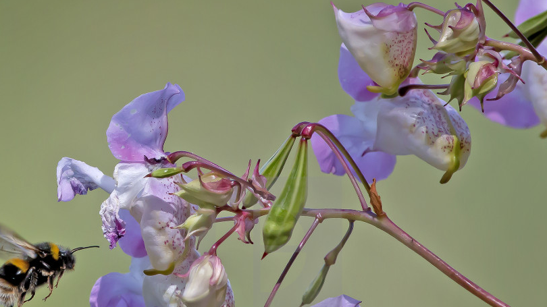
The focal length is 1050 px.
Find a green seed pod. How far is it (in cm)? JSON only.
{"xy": [288, 204], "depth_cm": 17.9}
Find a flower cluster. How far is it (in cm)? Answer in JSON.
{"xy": [150, 229], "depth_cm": 18.9}
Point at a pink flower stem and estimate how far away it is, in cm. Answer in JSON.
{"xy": [283, 274], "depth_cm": 19.5}
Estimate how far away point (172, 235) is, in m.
0.19
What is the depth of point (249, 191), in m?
0.19
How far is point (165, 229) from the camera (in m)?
0.19
